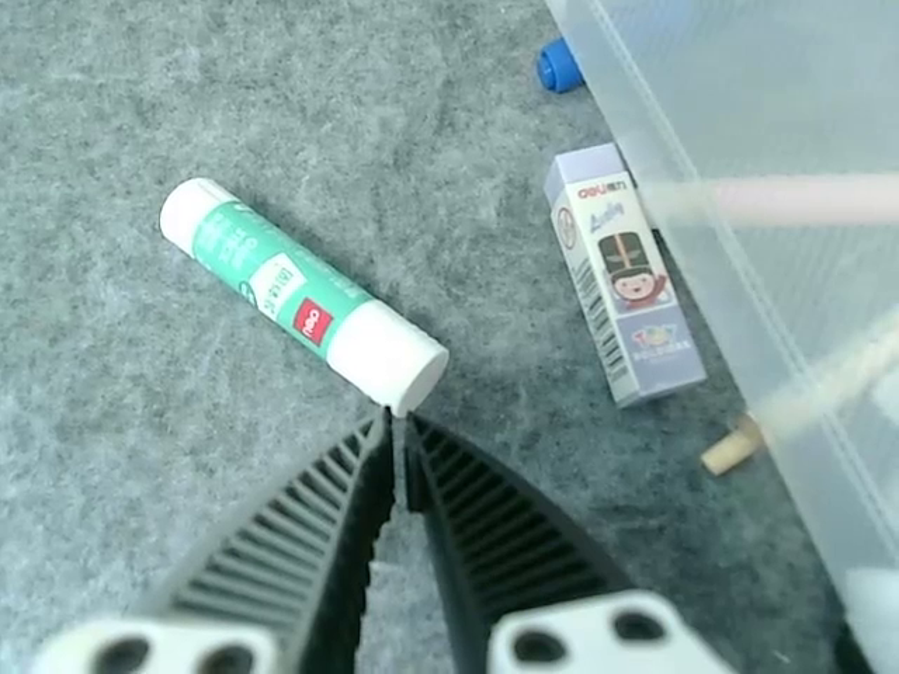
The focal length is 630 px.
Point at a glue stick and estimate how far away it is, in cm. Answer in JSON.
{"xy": [370, 344], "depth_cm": 15.3}
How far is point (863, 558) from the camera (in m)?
0.127
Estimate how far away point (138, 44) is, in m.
0.198
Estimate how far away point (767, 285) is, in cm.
13.9
